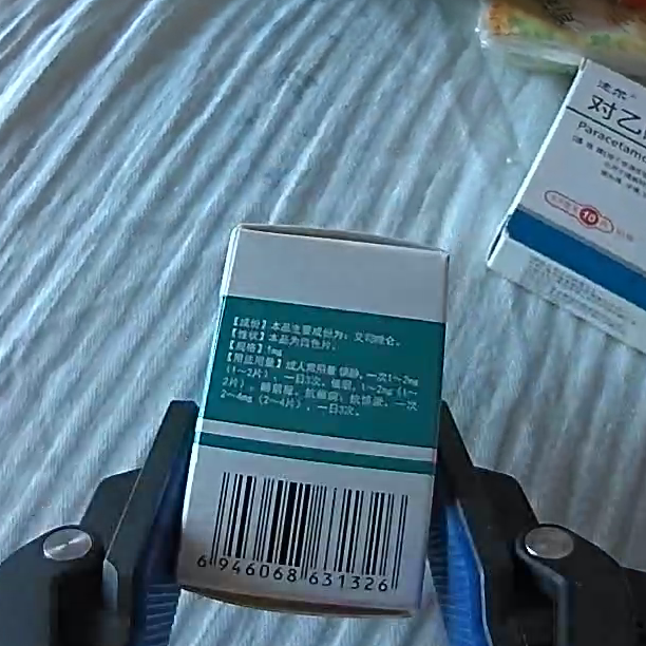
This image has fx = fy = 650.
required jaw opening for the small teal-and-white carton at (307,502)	3.4 centimeters.
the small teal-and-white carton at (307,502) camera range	8.5 centimeters.
